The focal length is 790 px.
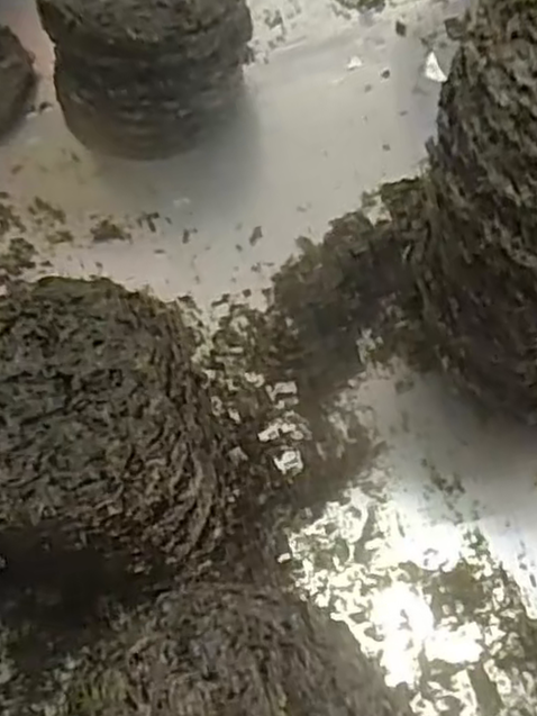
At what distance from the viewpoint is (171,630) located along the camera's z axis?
17.88 inches

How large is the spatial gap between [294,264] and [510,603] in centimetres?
38.2

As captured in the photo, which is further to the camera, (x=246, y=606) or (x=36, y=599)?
(x=36, y=599)

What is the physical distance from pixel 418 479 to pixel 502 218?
282mm

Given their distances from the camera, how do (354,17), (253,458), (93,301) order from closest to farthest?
(93,301) → (253,458) → (354,17)

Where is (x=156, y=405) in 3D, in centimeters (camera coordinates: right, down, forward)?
(-7.3, 3.1, 51.7)

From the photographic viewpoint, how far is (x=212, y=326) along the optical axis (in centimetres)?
77.8

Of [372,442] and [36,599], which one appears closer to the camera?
[36,599]

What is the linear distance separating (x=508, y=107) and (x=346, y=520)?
0.36 m

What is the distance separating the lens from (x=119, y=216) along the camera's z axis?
85.1cm

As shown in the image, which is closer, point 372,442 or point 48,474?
point 48,474

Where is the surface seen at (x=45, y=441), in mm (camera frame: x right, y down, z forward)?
(-147, 55, 517)

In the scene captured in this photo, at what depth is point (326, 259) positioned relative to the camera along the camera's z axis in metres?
0.81

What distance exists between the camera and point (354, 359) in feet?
2.47

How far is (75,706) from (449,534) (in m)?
0.36

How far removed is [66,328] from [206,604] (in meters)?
0.23

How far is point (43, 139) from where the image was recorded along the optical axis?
0.91 metres

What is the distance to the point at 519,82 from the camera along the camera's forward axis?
1.494 feet

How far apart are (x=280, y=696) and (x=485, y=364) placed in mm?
329

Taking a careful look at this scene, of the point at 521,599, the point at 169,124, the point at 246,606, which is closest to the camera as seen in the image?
the point at 246,606

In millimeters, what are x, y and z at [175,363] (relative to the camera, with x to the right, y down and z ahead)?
(-63, 4, 541)

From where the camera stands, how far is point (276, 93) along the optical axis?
0.94 metres

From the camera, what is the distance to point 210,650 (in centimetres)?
45.3
